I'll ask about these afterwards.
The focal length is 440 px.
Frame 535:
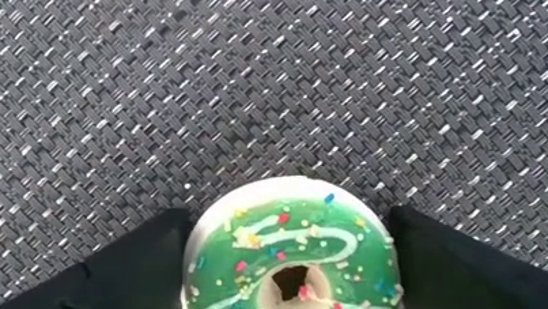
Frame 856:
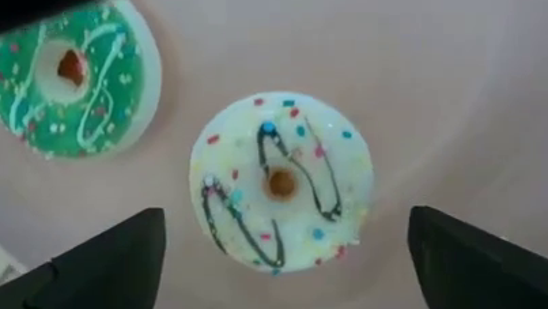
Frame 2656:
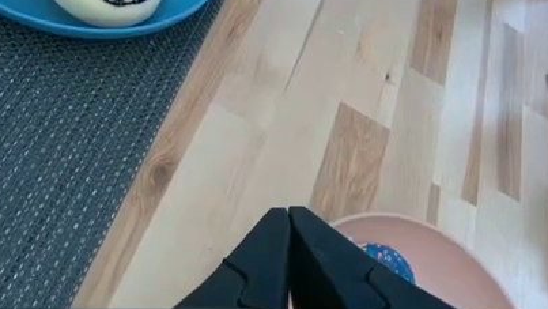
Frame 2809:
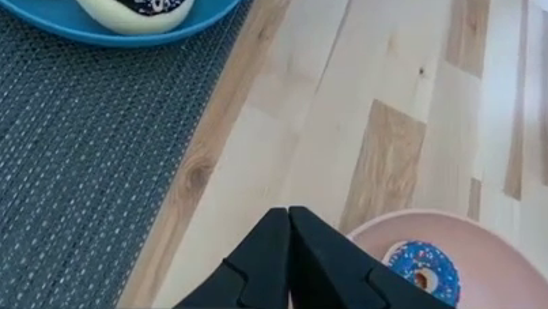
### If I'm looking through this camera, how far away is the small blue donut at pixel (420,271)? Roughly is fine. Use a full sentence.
The small blue donut at pixel (420,271) appears at a camera distance of 27 centimetres.

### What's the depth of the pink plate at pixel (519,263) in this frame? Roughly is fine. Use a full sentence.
Along the camera's viewing axis, the pink plate at pixel (519,263) is 29 centimetres out.

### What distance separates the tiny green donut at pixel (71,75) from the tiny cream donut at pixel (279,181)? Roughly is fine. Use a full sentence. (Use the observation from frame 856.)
The distance from the tiny green donut at pixel (71,75) to the tiny cream donut at pixel (279,181) is 6 centimetres.

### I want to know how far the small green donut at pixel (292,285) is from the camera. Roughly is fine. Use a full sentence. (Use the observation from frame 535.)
The small green donut at pixel (292,285) lies at roughly 10 centimetres from the camera.

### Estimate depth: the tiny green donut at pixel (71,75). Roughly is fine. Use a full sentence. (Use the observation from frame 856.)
Seen from the camera, the tiny green donut at pixel (71,75) lies at a depth of 12 centimetres.

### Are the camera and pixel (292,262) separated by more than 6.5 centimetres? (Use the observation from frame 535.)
yes

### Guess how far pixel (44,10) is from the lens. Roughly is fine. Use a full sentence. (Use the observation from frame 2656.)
The z-distance from the camera to pixel (44,10) is 26 centimetres.

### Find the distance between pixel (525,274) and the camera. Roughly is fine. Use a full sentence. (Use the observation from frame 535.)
Pixel (525,274) appears at a camera distance of 7 centimetres.

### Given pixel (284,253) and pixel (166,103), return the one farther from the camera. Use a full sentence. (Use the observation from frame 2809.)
Comparing how far pixel (284,253) and pixel (166,103) are from the camera, the farther is pixel (166,103).

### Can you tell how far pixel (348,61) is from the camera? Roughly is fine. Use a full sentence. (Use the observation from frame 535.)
The distance between the camera and pixel (348,61) comes out to 10 centimetres.

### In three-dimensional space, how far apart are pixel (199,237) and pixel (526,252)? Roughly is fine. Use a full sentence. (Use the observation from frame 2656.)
As the crow flies, pixel (199,237) to pixel (526,252) is 26 centimetres.

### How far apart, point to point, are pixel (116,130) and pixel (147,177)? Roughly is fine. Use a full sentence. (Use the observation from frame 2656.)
The 3D distance between pixel (116,130) and pixel (147,177) comes to 3 centimetres.

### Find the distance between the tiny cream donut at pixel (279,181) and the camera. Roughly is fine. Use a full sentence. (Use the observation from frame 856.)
The tiny cream donut at pixel (279,181) sits 11 centimetres from the camera.

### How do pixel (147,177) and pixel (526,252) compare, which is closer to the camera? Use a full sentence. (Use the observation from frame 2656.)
Between pixel (147,177) and pixel (526,252), the one more in the foreground is pixel (147,177).

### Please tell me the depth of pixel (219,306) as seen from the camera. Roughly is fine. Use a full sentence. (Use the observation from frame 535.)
Pixel (219,306) sits 9 centimetres from the camera.

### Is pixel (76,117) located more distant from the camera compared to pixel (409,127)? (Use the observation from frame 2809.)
no

